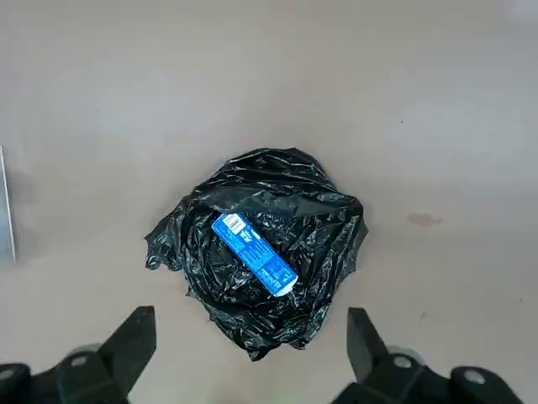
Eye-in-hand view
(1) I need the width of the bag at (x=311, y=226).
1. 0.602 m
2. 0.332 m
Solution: 2
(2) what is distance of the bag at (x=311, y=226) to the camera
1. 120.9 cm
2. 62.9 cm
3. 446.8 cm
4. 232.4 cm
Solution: 2
